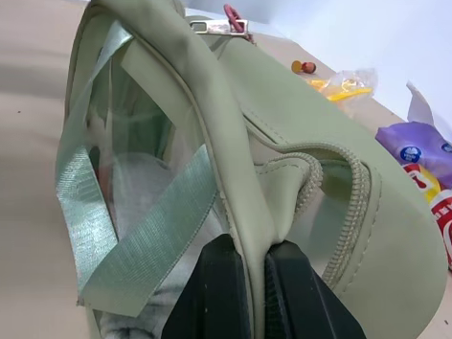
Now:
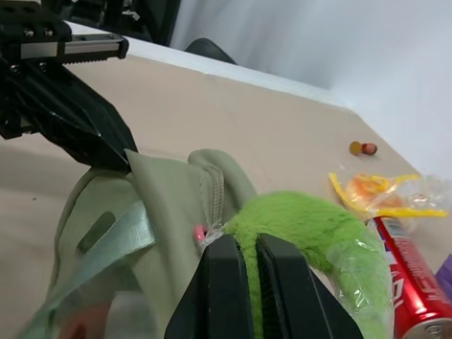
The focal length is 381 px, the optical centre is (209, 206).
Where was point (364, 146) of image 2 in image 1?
[304, 65]
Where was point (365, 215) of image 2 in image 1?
hidden
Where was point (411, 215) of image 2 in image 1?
[346, 97]
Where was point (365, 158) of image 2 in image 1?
[305, 76]
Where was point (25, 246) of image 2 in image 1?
[22, 139]
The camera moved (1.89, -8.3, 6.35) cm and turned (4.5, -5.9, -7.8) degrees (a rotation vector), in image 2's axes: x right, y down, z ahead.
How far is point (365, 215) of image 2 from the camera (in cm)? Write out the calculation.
In image 1: hidden, so can't triangulate
Depth by eye: about 45.7 cm
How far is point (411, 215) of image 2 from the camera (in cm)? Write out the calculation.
In image 1: (346, 97)
Lens distortion: small
With the camera's turn undone = (346, 97) rotated by (-4.5, 5.9, 7.8) degrees = (401, 147)
Disparity in y = 147 - 215 = -68 px
Pixels from centre = 147 - 206 = -59 px
Depth = (focal length * move down - pixels from centre * move ahead) / disparity = (381 * (-8.3) - (-59) * 6.35) / (-68) = (-3162.3 - (-374.65)) / (-68) = -2787.65 / (-68) = 41.0 cm
